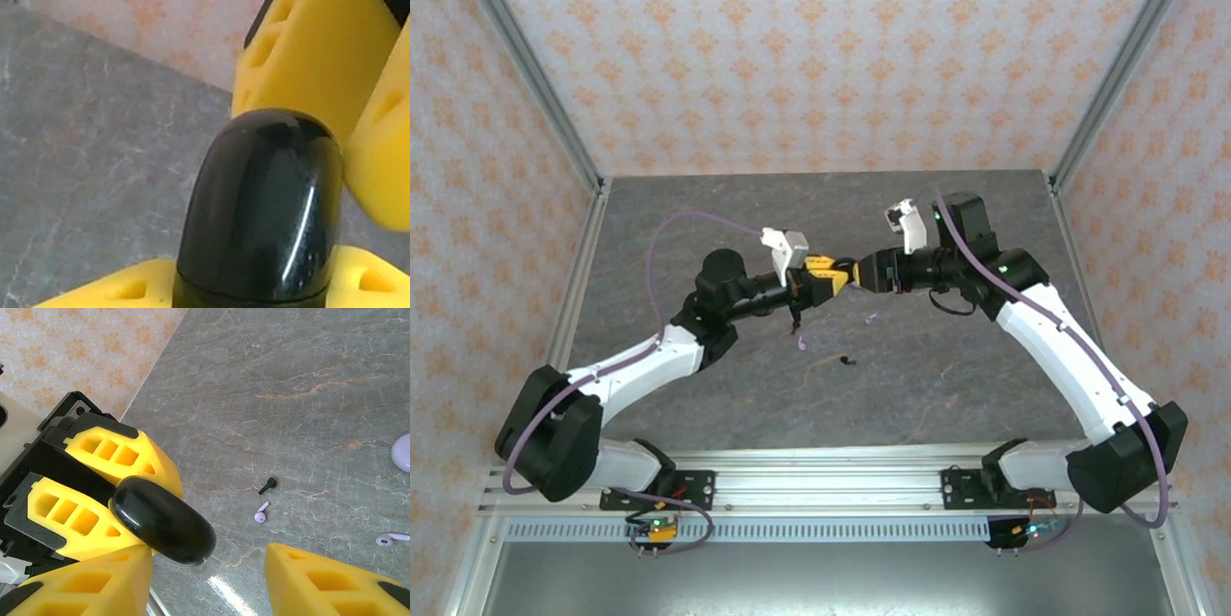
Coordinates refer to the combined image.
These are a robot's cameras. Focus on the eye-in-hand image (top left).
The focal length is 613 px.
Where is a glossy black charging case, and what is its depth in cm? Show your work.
Position in the image: (261, 249)
Endpoints: (175, 264), (330, 282)
Span in pixels = √((330 - 175)² + (282 - 264)²) = 156 px
Physical span ≈ 1.9 cm
Distance = focal length × physical span / span in pixels = 613 × 1.9 / 156 = 7.5 cm
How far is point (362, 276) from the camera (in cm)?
8.1
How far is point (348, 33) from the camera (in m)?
0.153
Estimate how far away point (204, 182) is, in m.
0.082
